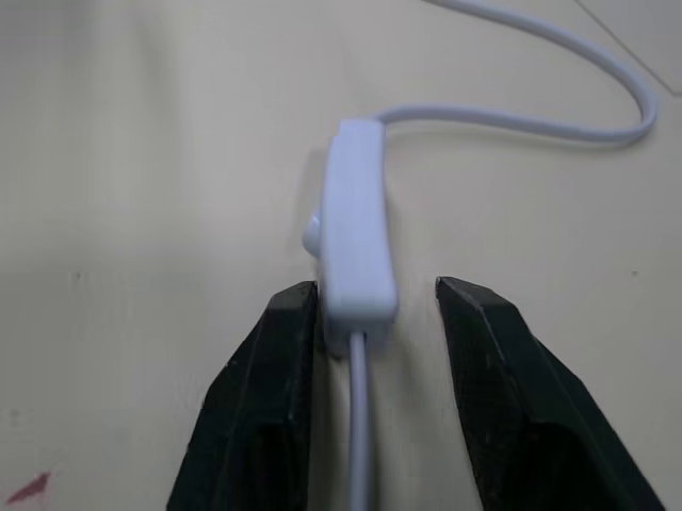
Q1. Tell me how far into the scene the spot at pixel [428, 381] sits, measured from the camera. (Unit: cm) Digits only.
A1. 9.6

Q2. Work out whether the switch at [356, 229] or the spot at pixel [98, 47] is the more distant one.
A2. spot at pixel [98, 47]

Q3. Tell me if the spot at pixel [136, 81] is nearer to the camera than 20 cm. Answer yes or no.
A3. Yes.

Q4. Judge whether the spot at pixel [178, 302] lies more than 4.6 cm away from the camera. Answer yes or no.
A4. Yes.

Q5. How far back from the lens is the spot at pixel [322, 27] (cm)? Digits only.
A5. 18.3

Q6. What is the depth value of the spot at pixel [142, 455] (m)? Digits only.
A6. 0.086

